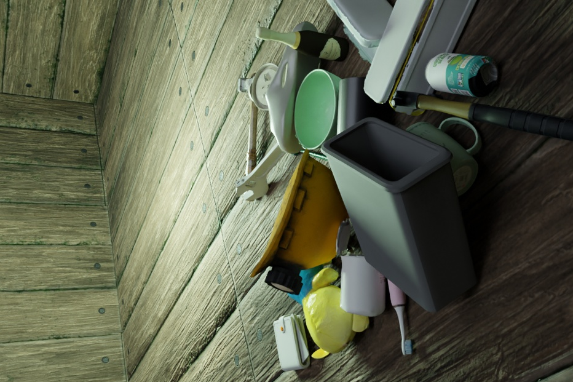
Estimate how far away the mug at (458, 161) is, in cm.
81.3
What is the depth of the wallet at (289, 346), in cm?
121.5
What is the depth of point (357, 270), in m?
0.927
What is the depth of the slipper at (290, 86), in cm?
116.2
